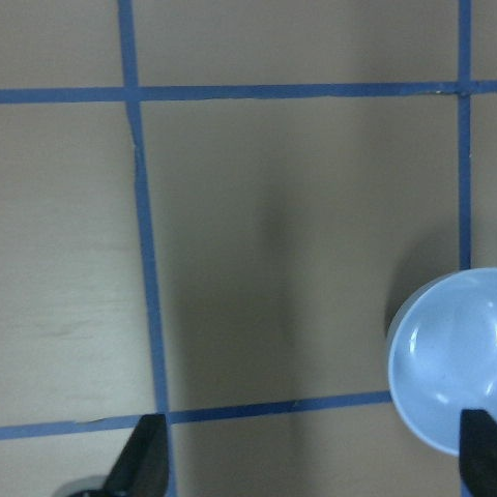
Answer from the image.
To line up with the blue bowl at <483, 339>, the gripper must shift right.
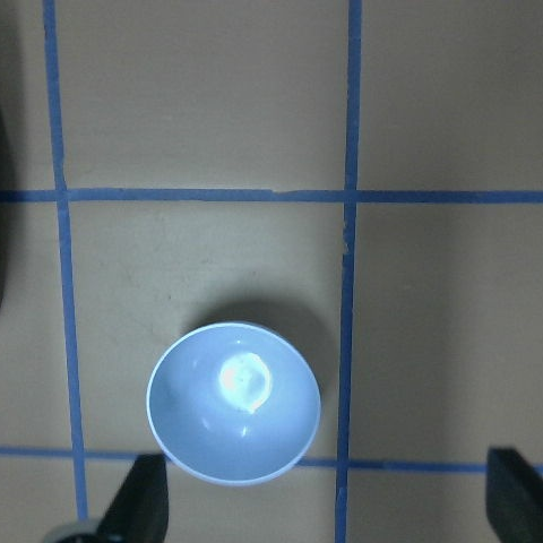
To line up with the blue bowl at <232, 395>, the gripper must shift left.
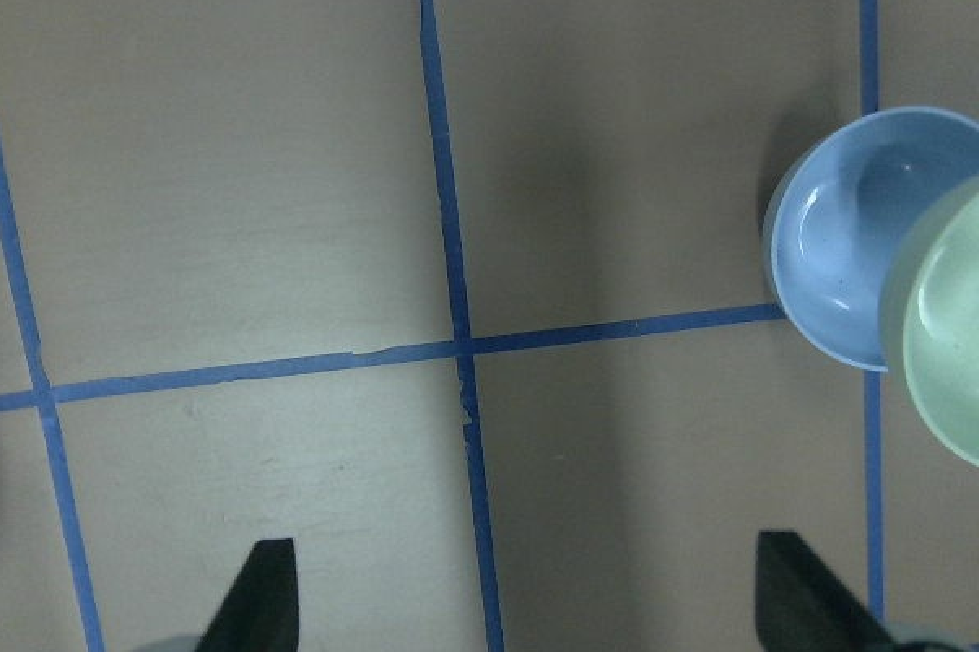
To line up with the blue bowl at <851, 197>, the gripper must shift right.
